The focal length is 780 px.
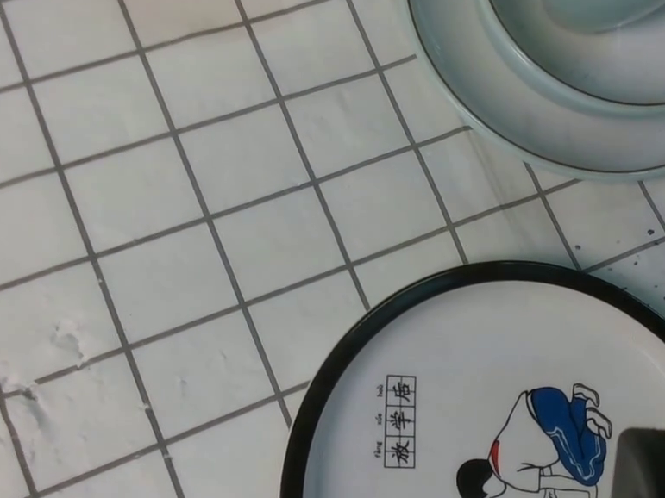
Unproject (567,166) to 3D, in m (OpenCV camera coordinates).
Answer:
(0.102, -0.036, 0.336)

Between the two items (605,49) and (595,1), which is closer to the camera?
(595,1)

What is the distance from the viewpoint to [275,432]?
12.03 inches

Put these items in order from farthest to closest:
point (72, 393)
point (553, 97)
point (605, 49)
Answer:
1. point (605, 49)
2. point (553, 97)
3. point (72, 393)

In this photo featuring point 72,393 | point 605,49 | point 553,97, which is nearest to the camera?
point 72,393

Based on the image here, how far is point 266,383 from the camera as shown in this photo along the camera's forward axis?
31.0cm

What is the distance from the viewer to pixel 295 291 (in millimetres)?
322

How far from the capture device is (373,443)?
30.3 centimetres

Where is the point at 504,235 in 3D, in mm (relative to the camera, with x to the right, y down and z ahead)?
(75, -6, 339)

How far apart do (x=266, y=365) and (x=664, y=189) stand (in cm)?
19.9

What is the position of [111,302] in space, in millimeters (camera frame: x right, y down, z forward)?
(-86, 21, 312)

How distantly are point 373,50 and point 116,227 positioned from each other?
138 mm

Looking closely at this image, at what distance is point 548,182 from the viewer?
1.143 ft

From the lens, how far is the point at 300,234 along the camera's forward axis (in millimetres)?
329

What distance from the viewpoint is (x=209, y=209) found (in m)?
0.33

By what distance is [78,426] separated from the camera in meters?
0.30

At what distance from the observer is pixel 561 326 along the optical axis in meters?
0.32

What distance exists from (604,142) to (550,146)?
2.6 cm

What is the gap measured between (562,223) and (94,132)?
0.20 metres

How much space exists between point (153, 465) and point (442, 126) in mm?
188

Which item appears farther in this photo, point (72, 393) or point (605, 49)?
point (605, 49)

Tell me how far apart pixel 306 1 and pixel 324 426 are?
0.19m
